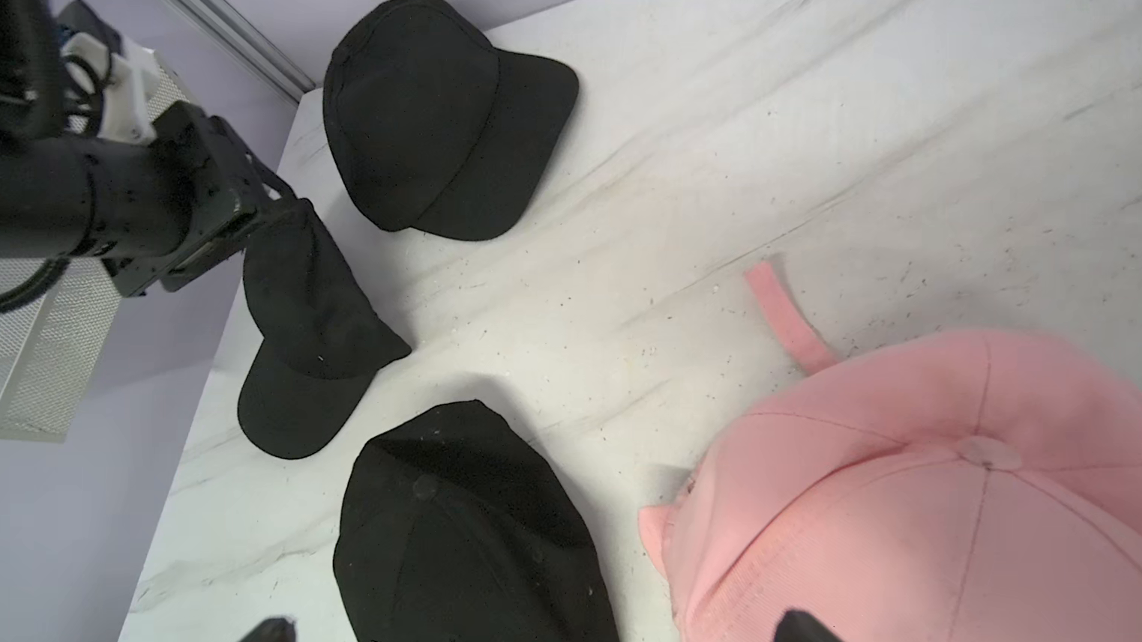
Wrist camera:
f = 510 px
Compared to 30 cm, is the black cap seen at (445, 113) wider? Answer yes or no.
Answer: No
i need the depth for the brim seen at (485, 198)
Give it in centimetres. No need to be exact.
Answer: 44
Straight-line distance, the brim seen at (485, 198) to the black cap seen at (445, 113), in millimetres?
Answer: 73
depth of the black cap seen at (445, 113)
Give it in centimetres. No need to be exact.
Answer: 43
